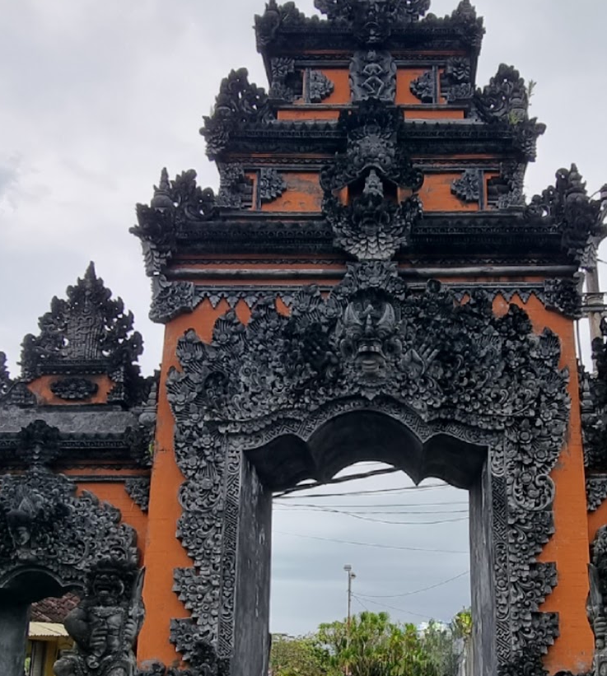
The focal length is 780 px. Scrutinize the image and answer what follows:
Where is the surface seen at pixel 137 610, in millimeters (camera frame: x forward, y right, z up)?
(6837, -1467, -2418)

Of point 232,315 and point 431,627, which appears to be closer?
point 232,315

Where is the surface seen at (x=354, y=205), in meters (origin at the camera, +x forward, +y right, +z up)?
(8.65, 0.57, 1.42)

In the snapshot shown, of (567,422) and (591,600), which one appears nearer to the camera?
(591,600)

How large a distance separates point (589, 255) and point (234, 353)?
3.96 metres

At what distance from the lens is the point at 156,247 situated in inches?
351

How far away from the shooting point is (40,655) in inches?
658

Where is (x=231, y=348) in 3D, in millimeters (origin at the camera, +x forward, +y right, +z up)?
(8301, -742, -127)

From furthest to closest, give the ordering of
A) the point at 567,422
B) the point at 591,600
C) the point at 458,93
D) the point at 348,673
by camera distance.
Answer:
the point at 348,673 > the point at 458,93 > the point at 567,422 > the point at 591,600

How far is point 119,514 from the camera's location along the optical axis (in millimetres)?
8448

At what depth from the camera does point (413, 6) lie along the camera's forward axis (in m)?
11.1

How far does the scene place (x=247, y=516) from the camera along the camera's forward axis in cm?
815

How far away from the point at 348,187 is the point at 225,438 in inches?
133

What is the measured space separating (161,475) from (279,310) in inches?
84.1

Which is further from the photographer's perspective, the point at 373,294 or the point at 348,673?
the point at 348,673

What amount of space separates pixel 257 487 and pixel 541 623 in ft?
11.0

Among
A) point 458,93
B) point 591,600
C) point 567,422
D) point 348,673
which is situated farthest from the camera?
point 348,673

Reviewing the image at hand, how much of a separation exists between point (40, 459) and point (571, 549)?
5.69 meters

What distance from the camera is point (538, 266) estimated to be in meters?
8.47

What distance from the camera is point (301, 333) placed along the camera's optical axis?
8.23 meters

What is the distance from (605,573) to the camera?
6.05 meters

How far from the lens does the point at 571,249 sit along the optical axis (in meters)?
8.36

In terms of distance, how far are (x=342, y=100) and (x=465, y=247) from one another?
319 cm
